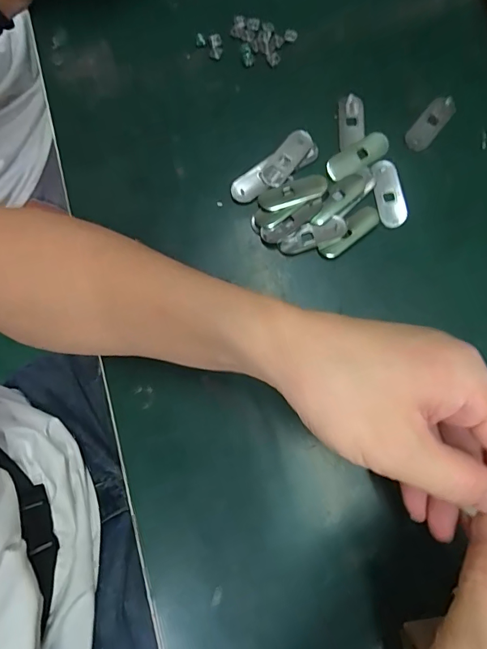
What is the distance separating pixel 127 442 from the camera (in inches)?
10.96

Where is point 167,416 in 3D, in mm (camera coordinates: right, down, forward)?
(-51, 62, 279)

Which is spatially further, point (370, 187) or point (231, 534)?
point (370, 187)

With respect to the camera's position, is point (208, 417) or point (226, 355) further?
point (208, 417)

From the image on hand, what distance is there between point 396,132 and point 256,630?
1.144 ft

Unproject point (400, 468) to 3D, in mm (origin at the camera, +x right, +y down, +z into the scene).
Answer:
(64, 59, 169)

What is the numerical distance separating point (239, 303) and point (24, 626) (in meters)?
0.30

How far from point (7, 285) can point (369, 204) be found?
9.53 inches

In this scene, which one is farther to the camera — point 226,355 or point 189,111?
point 189,111

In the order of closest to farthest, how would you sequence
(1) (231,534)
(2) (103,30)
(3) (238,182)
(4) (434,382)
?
(4) (434,382) → (1) (231,534) → (3) (238,182) → (2) (103,30)

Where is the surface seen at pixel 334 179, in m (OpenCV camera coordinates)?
(0.067, -0.107, 0.304)

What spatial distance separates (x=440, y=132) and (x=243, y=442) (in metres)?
0.27

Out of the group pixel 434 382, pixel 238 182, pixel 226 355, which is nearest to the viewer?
pixel 434 382

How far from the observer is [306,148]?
12.14 inches

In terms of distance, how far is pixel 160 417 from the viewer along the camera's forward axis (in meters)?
0.28

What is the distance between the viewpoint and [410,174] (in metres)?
0.30

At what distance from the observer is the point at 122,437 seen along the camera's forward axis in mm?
279

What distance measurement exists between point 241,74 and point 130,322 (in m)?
0.23

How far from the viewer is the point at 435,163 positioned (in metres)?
0.30

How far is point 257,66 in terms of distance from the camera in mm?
328

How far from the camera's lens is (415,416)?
165mm

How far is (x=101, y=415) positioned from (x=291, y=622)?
11.28 inches

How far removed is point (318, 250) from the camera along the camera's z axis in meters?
0.29
